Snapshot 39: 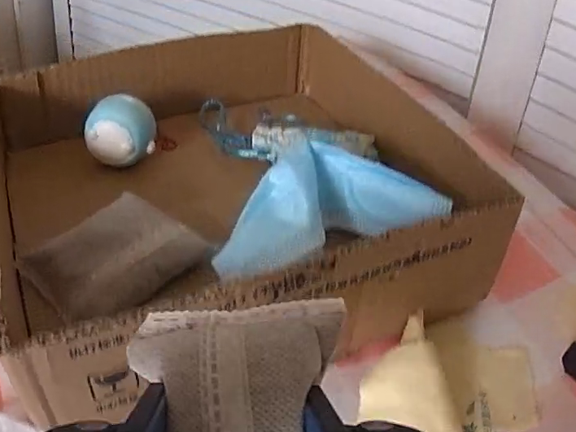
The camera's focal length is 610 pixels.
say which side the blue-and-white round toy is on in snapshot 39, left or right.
Left.

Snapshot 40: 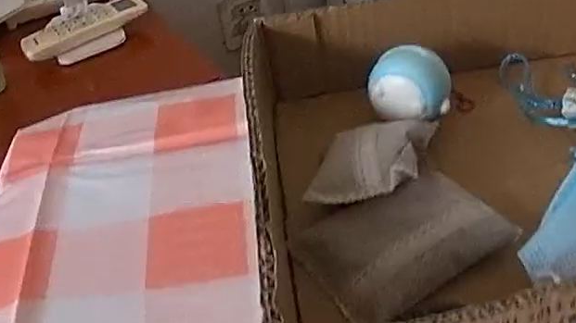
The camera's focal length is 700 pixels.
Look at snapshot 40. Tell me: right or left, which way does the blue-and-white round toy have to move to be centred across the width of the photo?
Left.

